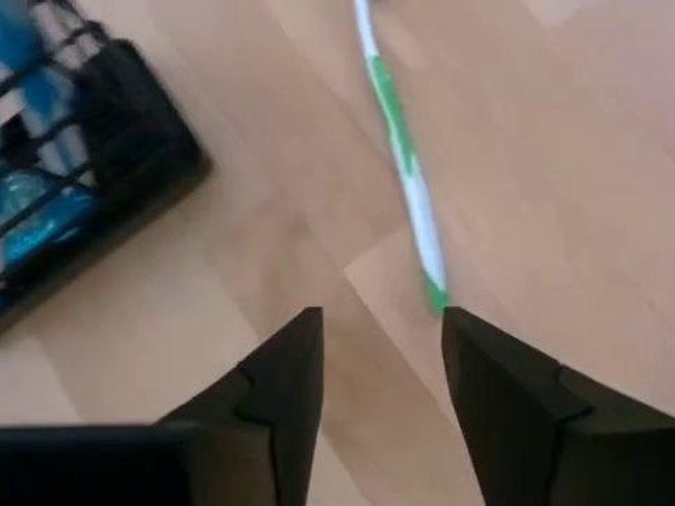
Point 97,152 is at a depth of 19.3 cm.
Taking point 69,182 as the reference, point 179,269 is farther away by 3.2 cm.
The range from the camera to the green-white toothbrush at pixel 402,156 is 20.2 cm.
